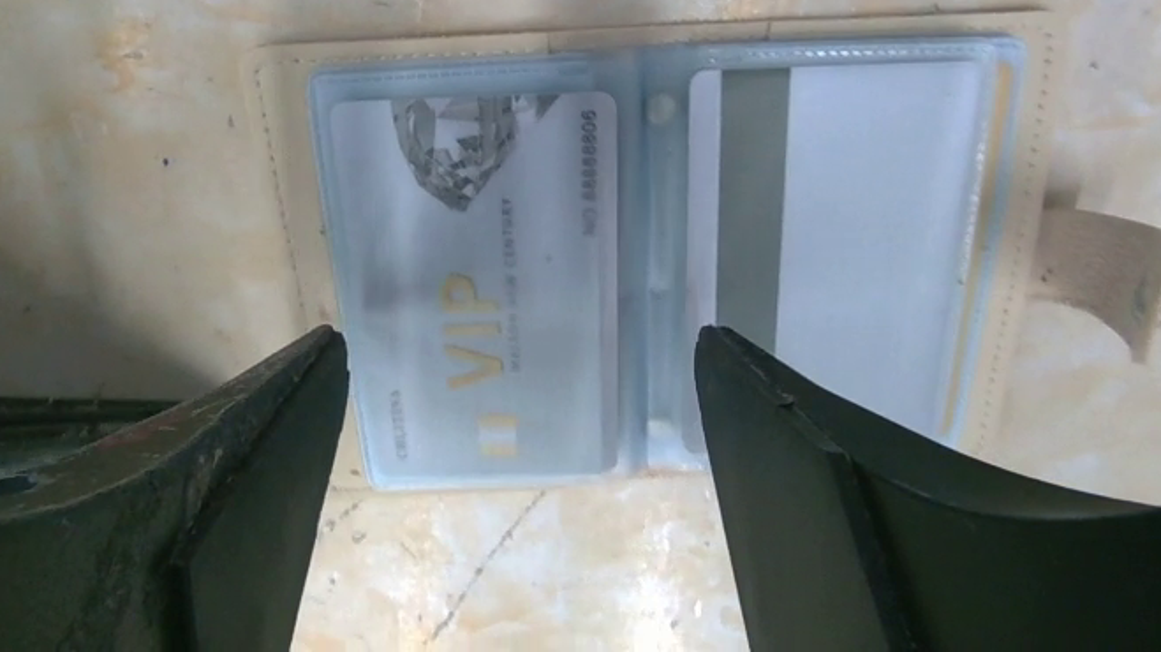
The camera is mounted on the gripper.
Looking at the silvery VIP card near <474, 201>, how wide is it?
57 mm

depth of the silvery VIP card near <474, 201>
152 mm

